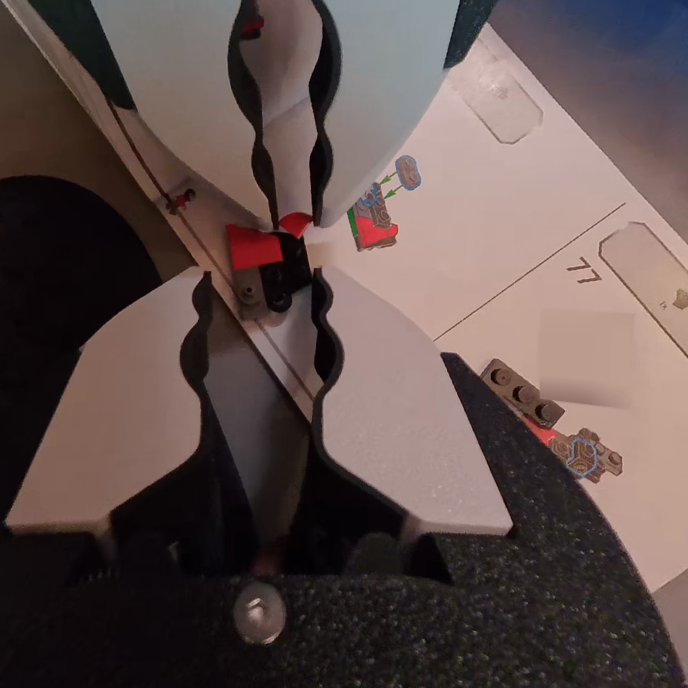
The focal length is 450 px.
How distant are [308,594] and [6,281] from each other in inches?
5.19

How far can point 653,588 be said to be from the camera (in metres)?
0.156

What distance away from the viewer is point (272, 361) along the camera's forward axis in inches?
5.77

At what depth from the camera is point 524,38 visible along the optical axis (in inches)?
6.11

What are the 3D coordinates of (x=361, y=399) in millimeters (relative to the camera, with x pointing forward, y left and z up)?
(85, -2, -9)

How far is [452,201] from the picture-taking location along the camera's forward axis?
0.500ft

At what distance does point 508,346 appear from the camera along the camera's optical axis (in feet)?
0.504

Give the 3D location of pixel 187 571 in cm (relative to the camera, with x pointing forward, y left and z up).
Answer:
(12.7, 4.5, -6.3)

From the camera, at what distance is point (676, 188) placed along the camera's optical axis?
0.520 feet

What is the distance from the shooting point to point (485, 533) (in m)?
0.069

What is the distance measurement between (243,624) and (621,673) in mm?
41

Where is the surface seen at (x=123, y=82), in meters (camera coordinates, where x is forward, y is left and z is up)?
(0.077, 0.043, 0.051)

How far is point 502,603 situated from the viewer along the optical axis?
2.42 inches

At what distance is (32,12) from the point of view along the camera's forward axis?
0.139 meters
